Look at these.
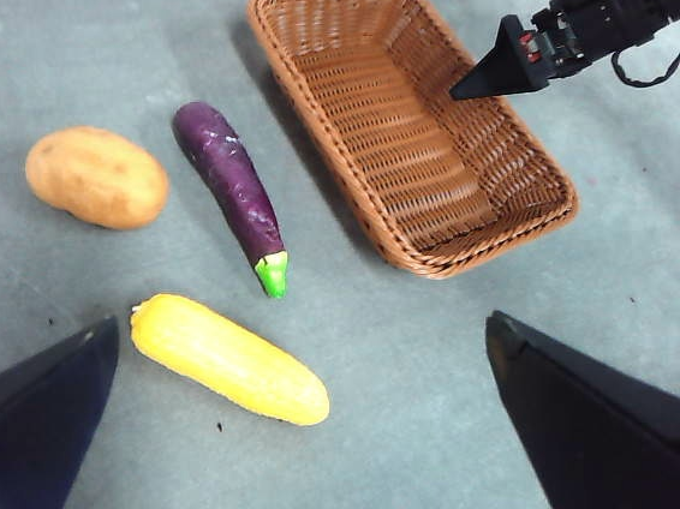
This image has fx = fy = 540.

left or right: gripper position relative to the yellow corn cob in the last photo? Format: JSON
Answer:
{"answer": "right"}
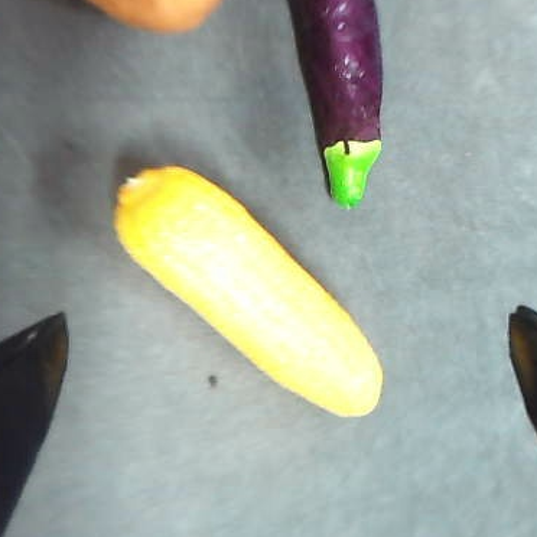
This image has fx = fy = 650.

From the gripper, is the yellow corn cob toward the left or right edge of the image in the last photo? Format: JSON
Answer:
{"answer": "left"}
